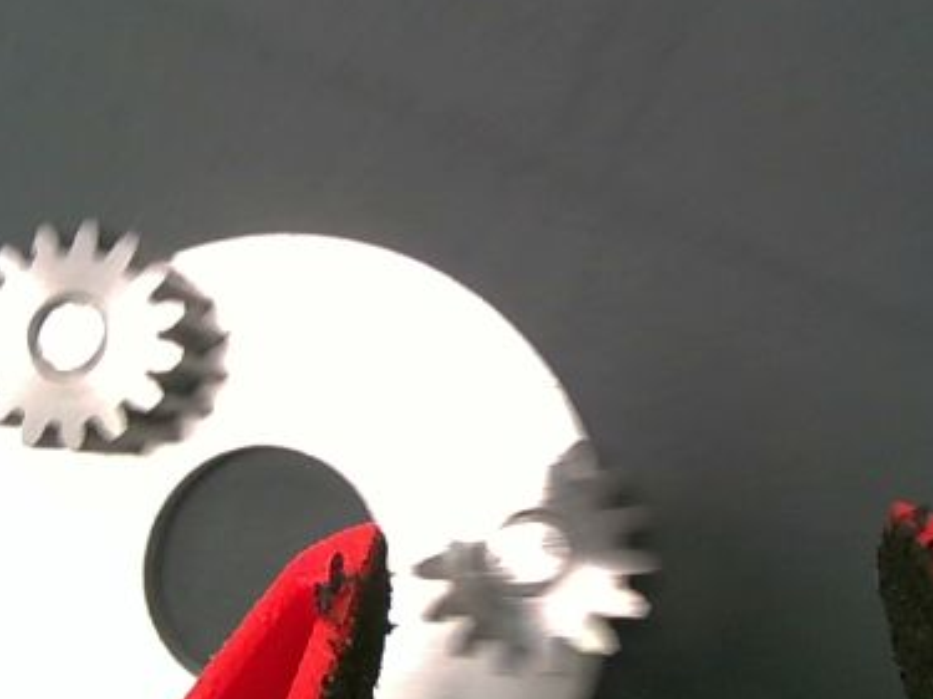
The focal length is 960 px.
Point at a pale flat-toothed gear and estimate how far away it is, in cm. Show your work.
Position in the image: (90, 347)
Endpoints: (88, 222), (88, 446)
Size in the image = 446 - 222 = 224 px
Actual size ~ 4.2 cm
Distance from the camera = focal length * actual size / size in the image = 960 * 4.2 / 224 = 18.0 cm
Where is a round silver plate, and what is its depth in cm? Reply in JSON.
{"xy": [369, 361], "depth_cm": 19.9}
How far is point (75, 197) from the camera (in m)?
0.207
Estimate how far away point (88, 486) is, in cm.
19.2
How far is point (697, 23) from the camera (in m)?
0.224
